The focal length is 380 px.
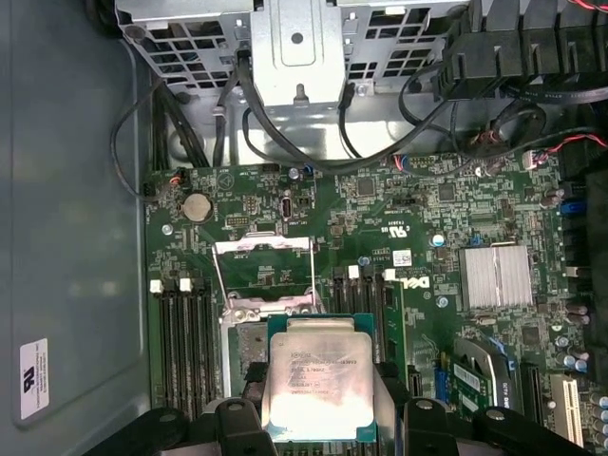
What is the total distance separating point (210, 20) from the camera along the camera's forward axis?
20.7cm

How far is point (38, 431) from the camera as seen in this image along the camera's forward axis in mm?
161

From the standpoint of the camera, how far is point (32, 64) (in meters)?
0.167

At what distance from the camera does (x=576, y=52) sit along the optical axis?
0.666 ft

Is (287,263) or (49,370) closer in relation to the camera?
(49,370)

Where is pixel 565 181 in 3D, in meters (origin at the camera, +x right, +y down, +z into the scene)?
(0.189, -0.036, 0.266)

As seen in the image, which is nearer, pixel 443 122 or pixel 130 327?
pixel 130 327

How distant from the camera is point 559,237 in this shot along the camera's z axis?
0.883 feet

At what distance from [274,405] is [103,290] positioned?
129mm

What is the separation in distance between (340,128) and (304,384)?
191 mm

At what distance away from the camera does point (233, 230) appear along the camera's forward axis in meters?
0.274

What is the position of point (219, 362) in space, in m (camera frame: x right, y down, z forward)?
(-0.058, 0.092, 0.267)

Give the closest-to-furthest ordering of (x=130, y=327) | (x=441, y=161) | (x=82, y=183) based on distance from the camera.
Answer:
(x=82, y=183), (x=130, y=327), (x=441, y=161)

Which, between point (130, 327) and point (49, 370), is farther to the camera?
point (130, 327)

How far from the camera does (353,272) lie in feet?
0.826

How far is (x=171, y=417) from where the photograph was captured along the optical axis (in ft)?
0.344

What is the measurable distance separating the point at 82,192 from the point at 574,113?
0.322m

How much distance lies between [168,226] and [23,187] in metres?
0.119

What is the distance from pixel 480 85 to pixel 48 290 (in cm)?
24.6

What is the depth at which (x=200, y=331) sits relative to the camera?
26.8 cm

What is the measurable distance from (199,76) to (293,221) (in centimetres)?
12.3

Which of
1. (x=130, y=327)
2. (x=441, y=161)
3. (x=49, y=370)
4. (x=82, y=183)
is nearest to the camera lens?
(x=49, y=370)

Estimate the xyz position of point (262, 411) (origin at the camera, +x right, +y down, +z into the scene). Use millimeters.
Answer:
(-13, 60, 125)
